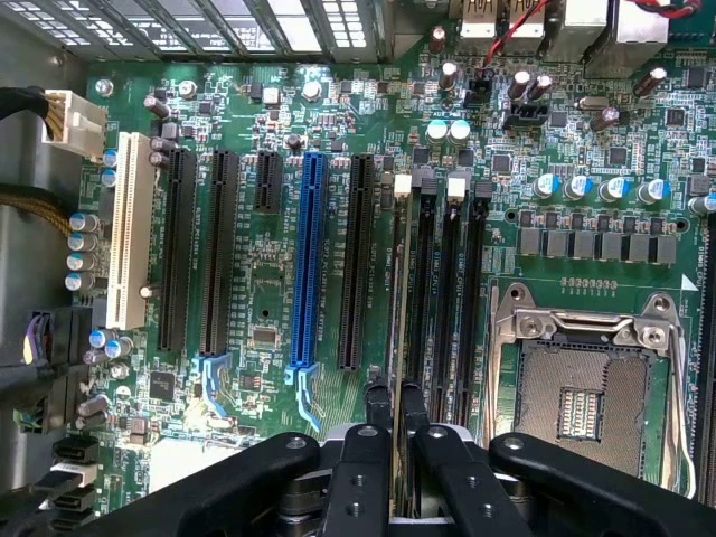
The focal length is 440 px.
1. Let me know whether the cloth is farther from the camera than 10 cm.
I can't spot any cloth.
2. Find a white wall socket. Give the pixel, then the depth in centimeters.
I don't see a white wall socket.
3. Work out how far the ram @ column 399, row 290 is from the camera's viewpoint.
around 18.8 cm
